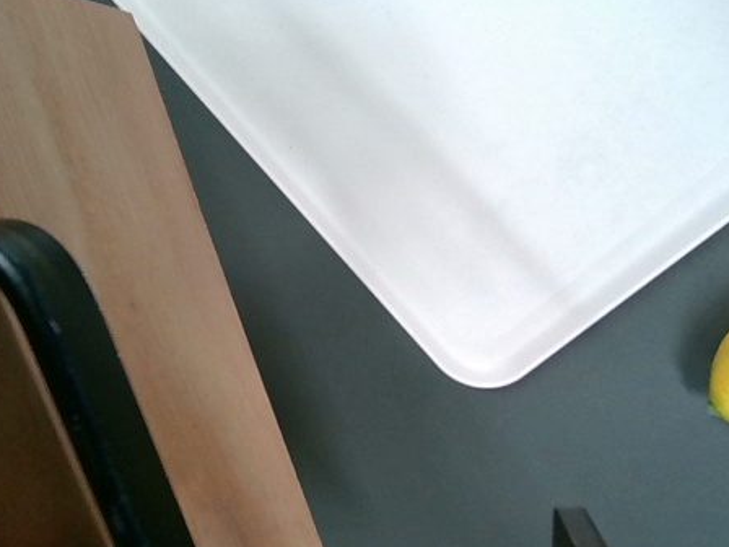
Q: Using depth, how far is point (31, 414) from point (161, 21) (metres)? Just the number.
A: 0.299
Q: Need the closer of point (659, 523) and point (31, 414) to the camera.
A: point (31, 414)
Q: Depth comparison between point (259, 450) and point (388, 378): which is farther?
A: point (388, 378)
